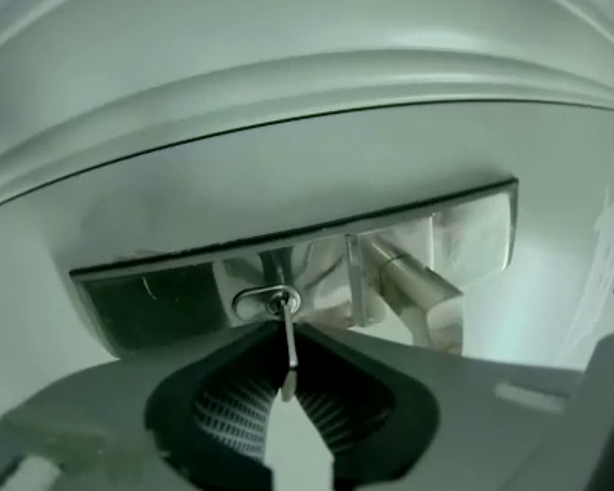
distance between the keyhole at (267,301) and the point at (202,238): 5.2 cm
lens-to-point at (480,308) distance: 20.2 cm
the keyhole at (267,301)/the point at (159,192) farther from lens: The keyhole at (267,301)
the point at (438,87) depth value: 11.1 cm
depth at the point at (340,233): 12.2 cm
